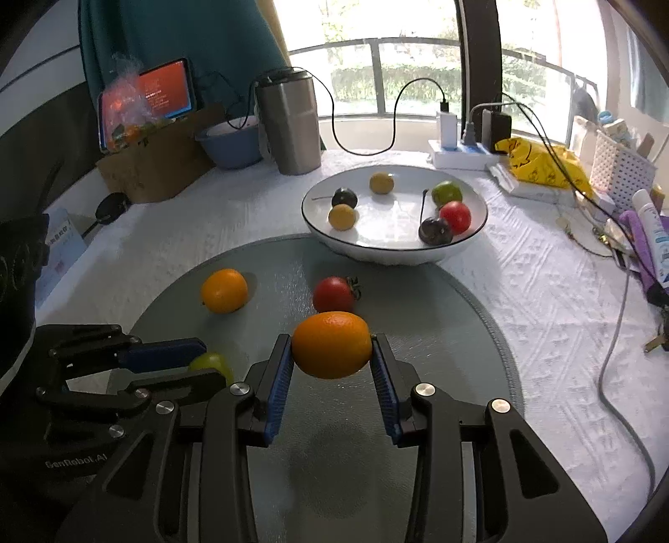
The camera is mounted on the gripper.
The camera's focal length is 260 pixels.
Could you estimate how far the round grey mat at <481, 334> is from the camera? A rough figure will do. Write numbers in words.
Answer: Fifteen centimetres.
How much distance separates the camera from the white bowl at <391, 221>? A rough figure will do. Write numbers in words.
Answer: Twenty-four centimetres.
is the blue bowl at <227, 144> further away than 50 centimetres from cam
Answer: No.
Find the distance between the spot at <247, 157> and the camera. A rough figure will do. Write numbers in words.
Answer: Forty-three centimetres.
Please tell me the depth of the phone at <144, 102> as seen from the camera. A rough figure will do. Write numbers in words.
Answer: Thirty-three centimetres.
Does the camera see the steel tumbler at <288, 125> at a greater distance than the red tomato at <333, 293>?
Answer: Yes.
